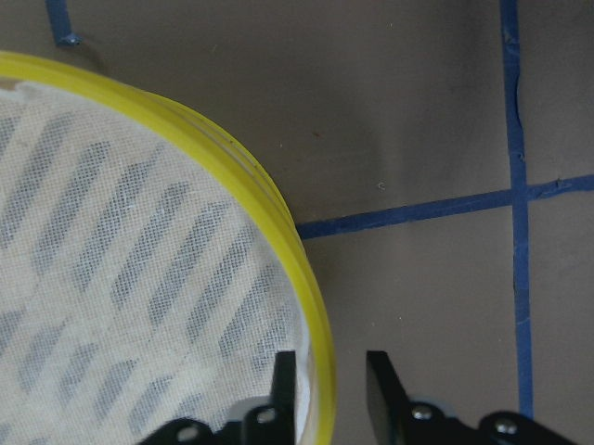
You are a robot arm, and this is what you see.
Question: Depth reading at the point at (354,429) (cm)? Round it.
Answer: About 29 cm from the camera.

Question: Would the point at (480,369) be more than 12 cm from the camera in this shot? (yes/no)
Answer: Yes.

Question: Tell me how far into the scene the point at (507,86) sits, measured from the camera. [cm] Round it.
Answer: Roughly 25 cm from the viewpoint.

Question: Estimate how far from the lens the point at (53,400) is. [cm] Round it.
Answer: Approximately 17 cm.

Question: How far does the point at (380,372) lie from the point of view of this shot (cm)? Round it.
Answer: I'd estimate 14 cm.

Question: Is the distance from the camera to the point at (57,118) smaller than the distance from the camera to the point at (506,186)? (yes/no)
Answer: Yes.

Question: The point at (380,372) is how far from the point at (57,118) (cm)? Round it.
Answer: Best guess: 14 cm.

